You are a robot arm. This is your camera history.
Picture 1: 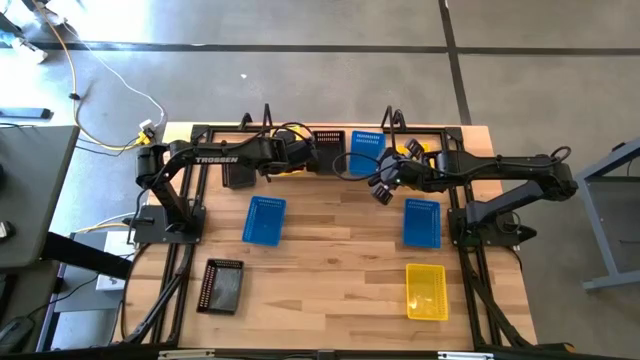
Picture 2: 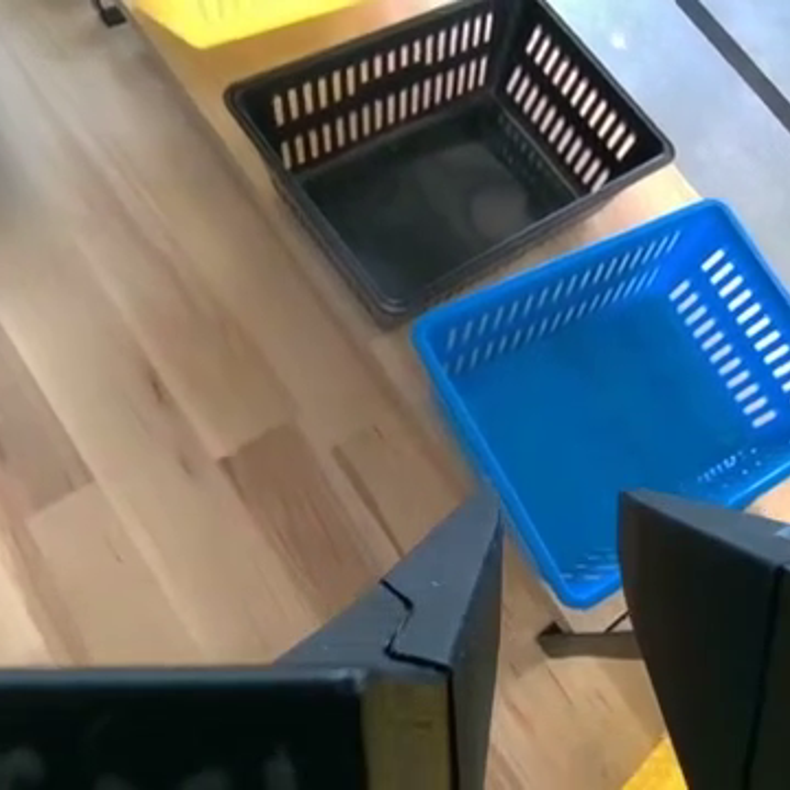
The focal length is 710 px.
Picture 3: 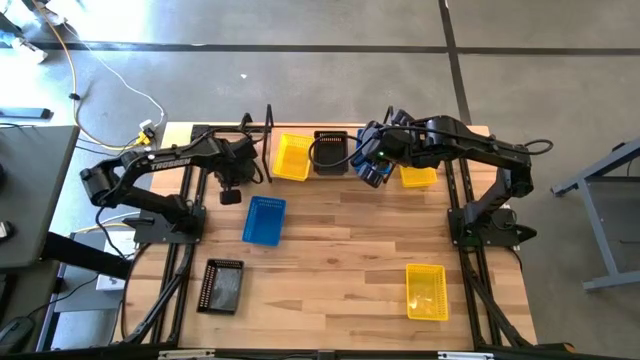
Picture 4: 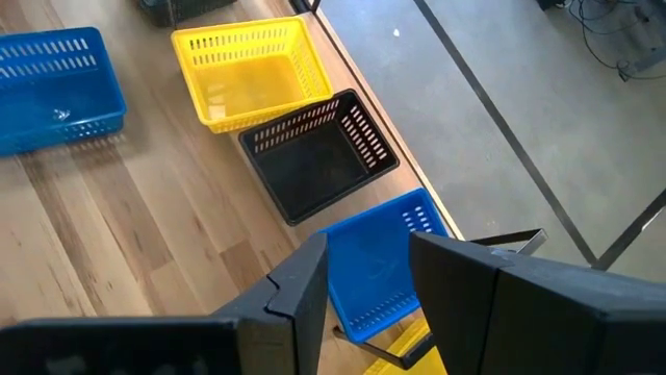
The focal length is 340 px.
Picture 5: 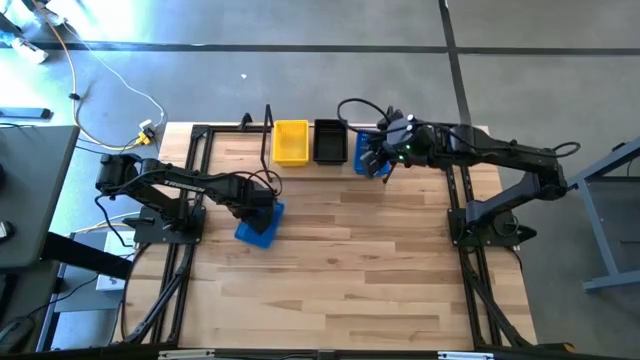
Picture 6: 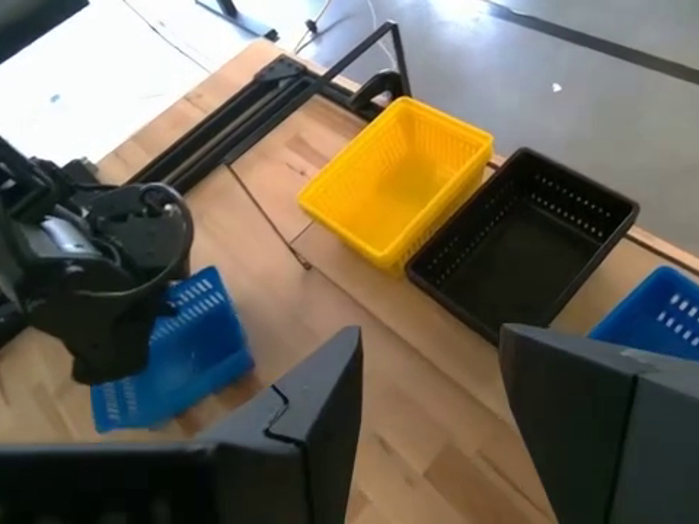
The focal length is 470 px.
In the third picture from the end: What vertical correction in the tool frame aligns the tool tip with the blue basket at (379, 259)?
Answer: Down by 0.180 metres
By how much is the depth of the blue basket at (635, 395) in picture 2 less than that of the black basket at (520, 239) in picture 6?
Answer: 0.110 metres
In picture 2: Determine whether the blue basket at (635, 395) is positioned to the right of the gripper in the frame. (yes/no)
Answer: Yes
